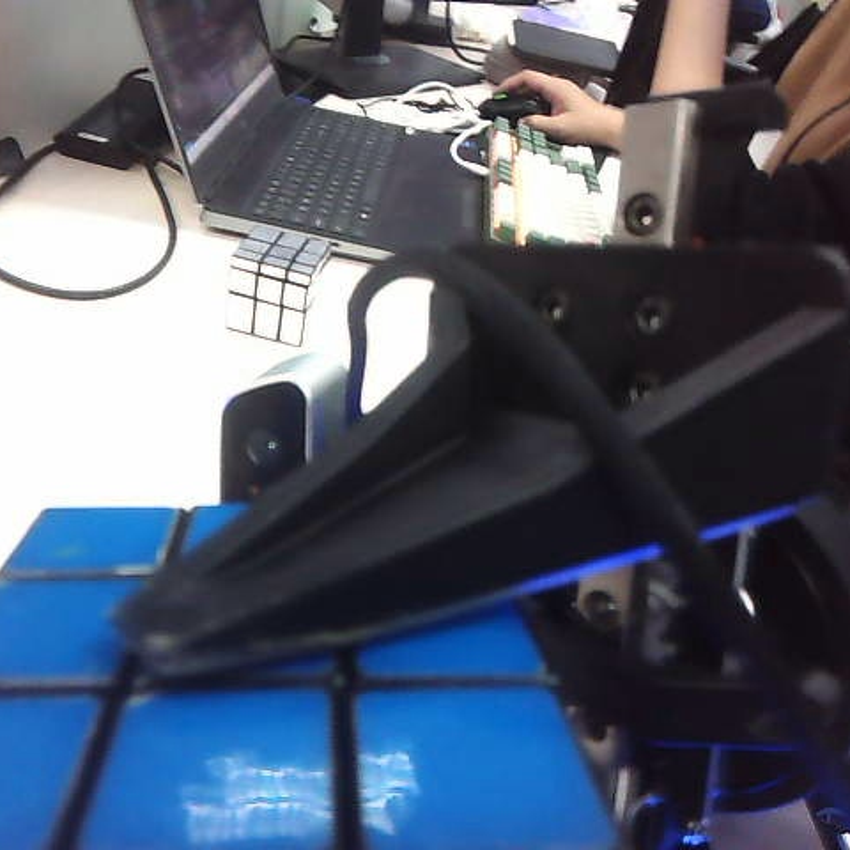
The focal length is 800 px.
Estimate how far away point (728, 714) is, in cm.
12.4
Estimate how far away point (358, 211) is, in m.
0.730
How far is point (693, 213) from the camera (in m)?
0.124
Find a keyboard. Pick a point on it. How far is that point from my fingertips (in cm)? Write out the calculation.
Where the fingertips would meet: at (260, 749), depth: about 9.5 cm
Keyboard: at (326, 185), depth: about 76.8 cm
Forward = object depth - fingertip depth = 76.8 - 9.5 = 67.3 cm
Right of the fingertips: about -0.3 cm
Down from the fingertips: about -27.0 cm
Straight-line distance = sqrt(forward^2 + right^2 + down^2) = sqrt(67.3^2 + (-0.3)^2 + (-27.0)^2) = 72.5 cm
